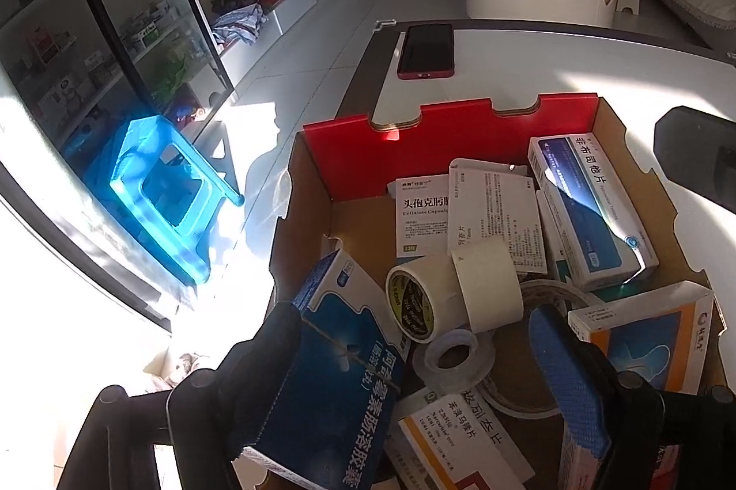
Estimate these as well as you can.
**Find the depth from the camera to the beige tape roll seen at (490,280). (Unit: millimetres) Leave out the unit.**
177

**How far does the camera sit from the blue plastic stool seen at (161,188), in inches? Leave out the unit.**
36.1

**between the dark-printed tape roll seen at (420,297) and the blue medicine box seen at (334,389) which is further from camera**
dark-printed tape roll

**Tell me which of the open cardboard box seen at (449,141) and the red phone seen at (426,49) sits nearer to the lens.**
open cardboard box

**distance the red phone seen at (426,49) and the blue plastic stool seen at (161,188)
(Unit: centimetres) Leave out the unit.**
98.7

